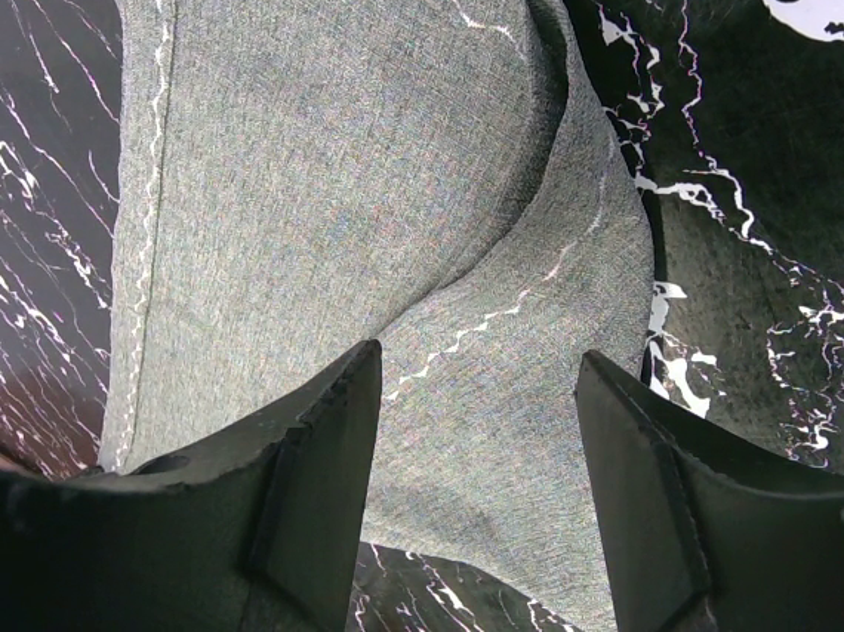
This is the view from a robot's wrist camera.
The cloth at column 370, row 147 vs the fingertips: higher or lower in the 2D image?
Higher.

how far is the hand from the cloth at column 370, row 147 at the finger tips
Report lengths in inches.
4.0 in.

